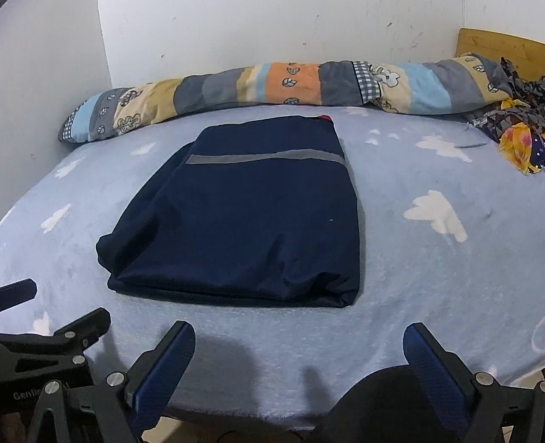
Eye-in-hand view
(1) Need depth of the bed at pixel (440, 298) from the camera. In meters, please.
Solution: 0.201
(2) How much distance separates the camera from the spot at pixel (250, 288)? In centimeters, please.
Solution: 21.0
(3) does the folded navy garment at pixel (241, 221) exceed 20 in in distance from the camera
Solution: no
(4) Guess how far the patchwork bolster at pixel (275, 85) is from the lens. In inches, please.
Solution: 27.3
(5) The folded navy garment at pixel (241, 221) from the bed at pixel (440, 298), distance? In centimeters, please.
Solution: 20.6
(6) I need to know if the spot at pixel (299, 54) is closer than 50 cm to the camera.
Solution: no
